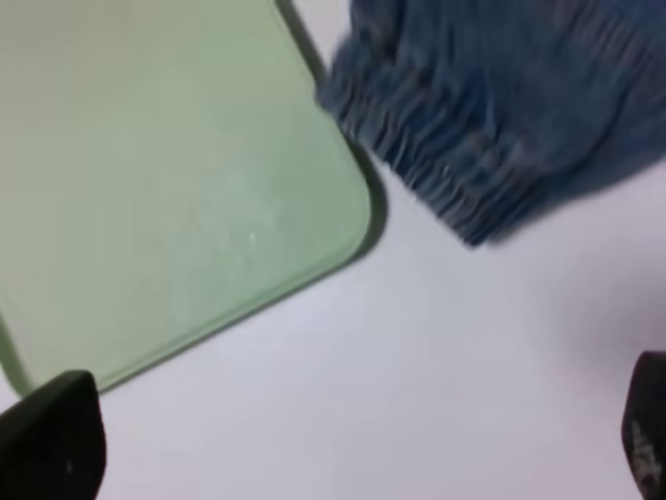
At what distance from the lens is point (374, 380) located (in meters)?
0.313

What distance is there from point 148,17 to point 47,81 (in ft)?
0.250

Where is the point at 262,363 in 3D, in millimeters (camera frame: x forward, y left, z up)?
(331, 36, -62)

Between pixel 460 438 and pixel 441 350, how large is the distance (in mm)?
42

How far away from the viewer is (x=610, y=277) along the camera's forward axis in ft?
0.916

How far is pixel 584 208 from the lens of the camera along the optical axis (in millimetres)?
281

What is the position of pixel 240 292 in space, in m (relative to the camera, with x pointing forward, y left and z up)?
(0.330, 0.047, -0.025)

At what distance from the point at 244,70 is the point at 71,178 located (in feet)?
0.407

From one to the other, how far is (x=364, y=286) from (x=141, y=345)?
13.1 cm

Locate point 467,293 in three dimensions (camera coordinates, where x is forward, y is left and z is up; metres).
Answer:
(0.298, -0.064, -0.023)

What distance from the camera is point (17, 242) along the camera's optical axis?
384mm

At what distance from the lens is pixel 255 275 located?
32.7 cm

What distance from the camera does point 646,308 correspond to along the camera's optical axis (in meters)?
0.276

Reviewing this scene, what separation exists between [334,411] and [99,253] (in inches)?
6.38

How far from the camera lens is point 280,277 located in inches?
12.68

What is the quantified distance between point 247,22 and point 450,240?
0.154m

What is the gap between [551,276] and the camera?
0.940 ft

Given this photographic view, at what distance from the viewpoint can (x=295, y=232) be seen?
0.320 metres
